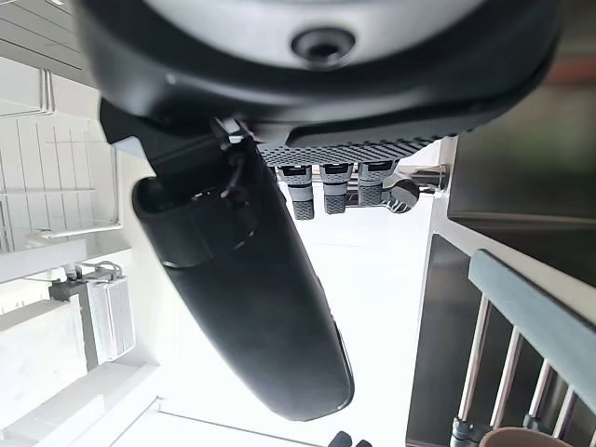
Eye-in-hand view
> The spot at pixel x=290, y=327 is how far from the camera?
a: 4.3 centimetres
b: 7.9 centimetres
b: 7.9 centimetres
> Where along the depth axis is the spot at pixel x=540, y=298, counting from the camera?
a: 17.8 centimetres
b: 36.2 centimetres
a: 17.8 centimetres
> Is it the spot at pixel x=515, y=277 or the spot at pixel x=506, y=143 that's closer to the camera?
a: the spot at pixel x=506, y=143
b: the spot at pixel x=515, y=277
b: the spot at pixel x=515, y=277
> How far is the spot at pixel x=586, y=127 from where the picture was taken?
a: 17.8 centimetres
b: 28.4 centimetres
b: 28.4 centimetres
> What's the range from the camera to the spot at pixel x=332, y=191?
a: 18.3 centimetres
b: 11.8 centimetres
a: 18.3 centimetres
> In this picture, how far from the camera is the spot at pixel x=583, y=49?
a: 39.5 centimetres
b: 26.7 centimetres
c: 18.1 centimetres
b: 26.7 centimetres
